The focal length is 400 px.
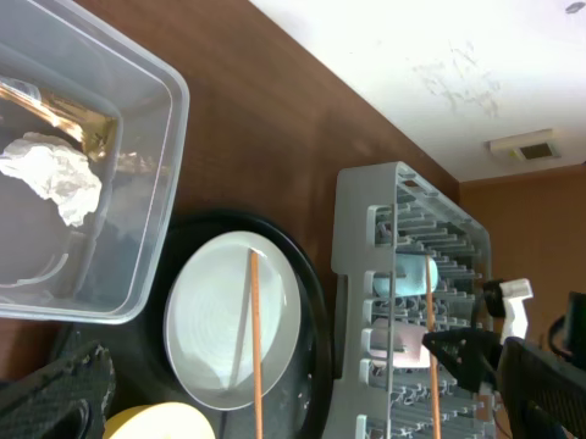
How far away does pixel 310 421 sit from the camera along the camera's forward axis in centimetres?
51.9

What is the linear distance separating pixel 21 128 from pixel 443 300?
72.4 centimetres

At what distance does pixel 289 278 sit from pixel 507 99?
0.519 meters

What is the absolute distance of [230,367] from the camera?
43.8 cm

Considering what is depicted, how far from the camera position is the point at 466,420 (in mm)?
815

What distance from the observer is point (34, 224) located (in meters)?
0.306

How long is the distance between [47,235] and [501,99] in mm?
715

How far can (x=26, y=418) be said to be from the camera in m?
0.069

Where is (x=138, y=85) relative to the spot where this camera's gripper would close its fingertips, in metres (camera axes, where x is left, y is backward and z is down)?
(0.121, -0.212, -0.136)

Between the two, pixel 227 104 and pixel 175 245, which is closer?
pixel 175 245

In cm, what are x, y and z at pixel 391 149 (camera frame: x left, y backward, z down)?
(-20.0, -79.8, -14.2)

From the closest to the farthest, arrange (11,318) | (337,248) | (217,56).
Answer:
1. (11,318)
2. (217,56)
3. (337,248)

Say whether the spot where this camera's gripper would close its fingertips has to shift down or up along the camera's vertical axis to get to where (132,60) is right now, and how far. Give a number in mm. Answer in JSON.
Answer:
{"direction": "up", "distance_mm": 146}

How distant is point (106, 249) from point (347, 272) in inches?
13.81

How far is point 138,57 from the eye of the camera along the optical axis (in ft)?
0.920

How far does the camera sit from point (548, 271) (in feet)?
2.989

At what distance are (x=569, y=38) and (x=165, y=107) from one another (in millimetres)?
565

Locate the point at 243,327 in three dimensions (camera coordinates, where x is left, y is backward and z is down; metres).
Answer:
(0.056, -0.457, 0.124)

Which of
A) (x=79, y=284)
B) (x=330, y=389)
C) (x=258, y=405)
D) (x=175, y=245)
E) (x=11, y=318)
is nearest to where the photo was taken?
(x=11, y=318)

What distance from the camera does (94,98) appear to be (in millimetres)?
328

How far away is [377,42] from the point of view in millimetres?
582

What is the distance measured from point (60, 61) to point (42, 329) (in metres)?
0.203

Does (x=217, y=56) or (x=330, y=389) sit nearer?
(x=217, y=56)

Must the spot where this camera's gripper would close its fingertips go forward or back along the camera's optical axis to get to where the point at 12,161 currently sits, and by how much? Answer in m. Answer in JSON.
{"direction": "forward", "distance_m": 0.181}

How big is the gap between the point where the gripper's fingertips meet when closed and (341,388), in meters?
0.488

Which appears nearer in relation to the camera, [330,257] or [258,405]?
[258,405]

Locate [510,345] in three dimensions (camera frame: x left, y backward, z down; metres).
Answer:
(-0.050, -0.089, 0.029)
